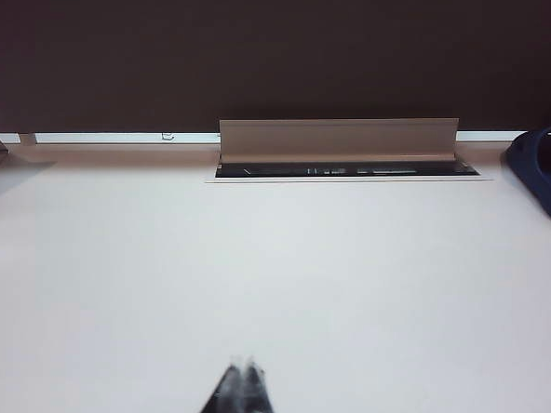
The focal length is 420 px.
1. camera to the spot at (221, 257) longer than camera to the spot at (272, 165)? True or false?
False
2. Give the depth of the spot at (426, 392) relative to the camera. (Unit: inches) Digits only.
10.9
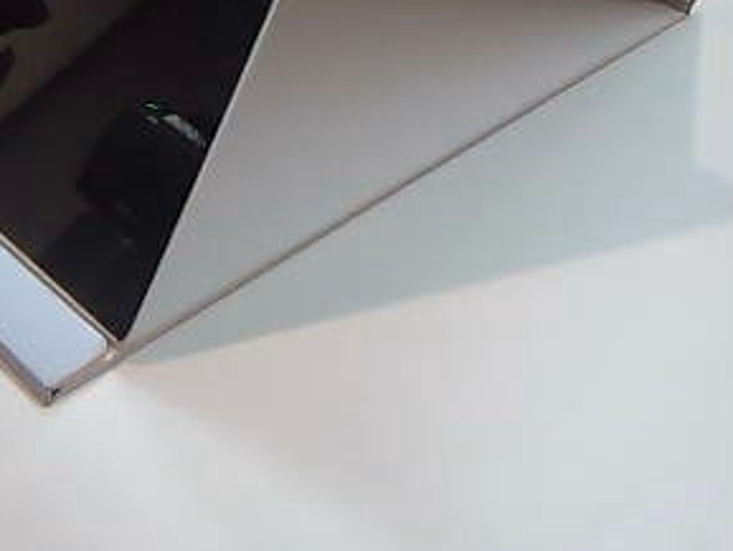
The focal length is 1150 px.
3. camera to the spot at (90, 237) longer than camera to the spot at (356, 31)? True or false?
False
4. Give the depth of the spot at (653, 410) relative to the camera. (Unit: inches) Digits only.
10.3
